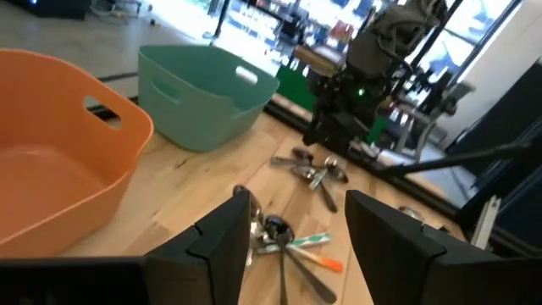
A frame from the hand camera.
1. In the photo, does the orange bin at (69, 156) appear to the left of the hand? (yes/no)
yes
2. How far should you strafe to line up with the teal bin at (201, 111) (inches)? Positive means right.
-4.8
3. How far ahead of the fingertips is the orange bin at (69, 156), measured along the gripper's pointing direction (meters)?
0.221
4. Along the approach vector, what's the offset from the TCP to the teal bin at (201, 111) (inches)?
12.6
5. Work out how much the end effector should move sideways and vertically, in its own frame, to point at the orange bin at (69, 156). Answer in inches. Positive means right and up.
[-10.5, -2.4]
